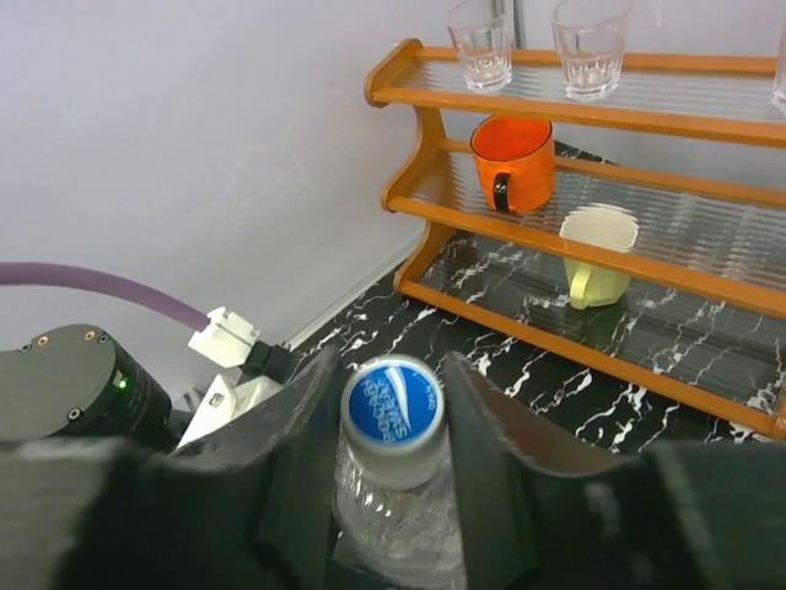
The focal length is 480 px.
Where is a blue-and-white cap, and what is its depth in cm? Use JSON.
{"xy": [394, 424], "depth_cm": 12.5}
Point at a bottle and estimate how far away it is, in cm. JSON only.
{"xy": [397, 513], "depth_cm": 15.4}
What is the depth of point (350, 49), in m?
0.621
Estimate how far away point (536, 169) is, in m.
0.507
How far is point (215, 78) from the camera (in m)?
0.547
